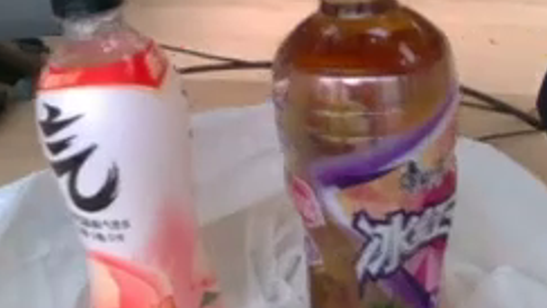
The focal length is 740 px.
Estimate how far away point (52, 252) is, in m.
0.408
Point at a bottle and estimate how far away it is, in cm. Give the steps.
Location: (363, 68)
Opposite edges: (292, 199), (454, 198)
Span in the image = sqrt((454 - 292)^2 + (199 - 198)^2) = 162 px
True span: about 5.6 cm
Distance = focal length * true span / span in the image = 740 * 5.6 / 162 = 25.6 cm
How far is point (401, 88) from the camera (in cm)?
23.5
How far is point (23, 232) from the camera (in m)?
0.397
